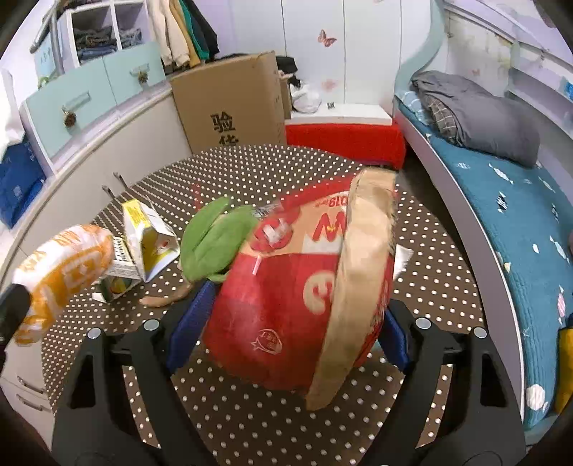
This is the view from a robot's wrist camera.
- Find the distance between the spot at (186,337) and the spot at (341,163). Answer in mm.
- 282 mm
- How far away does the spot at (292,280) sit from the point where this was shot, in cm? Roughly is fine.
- 8 cm
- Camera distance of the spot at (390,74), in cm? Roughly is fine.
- 118 cm
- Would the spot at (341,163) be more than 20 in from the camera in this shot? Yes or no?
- no
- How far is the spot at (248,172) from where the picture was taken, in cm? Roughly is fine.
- 30 cm
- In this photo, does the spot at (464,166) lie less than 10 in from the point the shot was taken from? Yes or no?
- no
